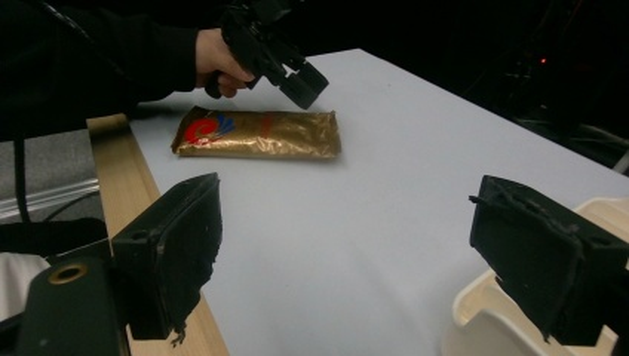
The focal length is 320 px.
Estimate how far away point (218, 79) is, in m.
0.406
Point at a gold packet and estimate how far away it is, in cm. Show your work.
Location: (223, 134)
Endpoints: (178, 131), (337, 134)
Size in pixels = sqrt((337 - 178)^2 + (134 - 131)^2) = 159 px
Physical size ≈ 19.5 cm
Distance from the camera = focal length * physical size / size in pixels = 320 * 19.5 / 159 = 39.2 cm
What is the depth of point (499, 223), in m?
0.085
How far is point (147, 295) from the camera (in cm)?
6.5
